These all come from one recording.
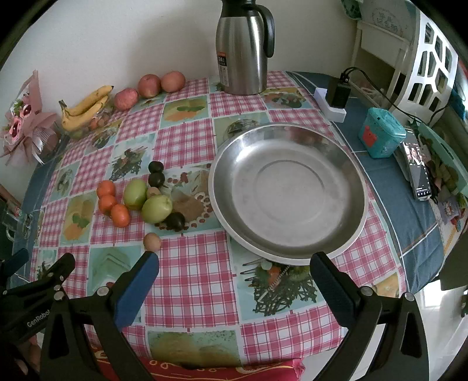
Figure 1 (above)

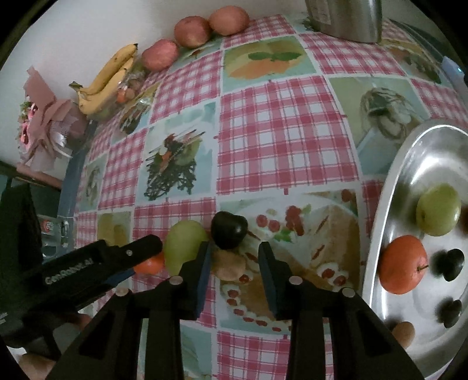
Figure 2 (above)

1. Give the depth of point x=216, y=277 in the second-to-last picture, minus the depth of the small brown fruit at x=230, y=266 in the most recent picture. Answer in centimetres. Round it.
9
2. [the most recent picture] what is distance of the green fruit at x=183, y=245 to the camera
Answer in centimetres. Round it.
13
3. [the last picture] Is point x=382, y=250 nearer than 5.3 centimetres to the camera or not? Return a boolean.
false
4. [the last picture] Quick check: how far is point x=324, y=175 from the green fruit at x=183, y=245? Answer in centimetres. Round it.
12
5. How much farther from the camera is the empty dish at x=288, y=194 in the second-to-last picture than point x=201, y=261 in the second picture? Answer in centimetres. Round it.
16
